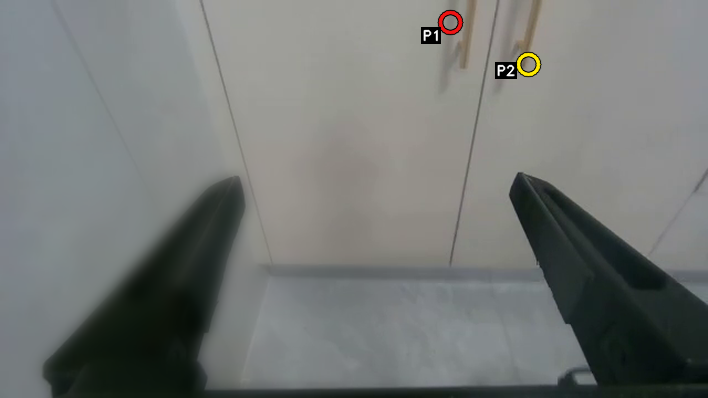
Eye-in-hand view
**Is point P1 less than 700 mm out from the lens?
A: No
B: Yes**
B

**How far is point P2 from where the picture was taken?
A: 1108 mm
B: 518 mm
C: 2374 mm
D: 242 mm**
B

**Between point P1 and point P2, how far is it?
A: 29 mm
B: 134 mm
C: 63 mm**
B

